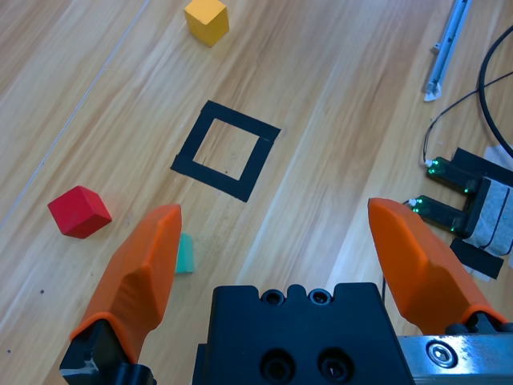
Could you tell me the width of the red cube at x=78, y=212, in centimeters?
That'd be about 5.2 centimeters.
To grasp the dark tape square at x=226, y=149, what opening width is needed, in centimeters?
Approximately 10.1 centimeters.
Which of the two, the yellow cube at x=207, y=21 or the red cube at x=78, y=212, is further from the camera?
The yellow cube is deeper.
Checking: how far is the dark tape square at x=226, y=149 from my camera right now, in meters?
Around 0.387 meters.
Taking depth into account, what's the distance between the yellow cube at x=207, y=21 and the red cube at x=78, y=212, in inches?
About 10.7 inches apart.
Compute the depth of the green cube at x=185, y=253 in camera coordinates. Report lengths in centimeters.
About 33.6 centimeters from the camera.
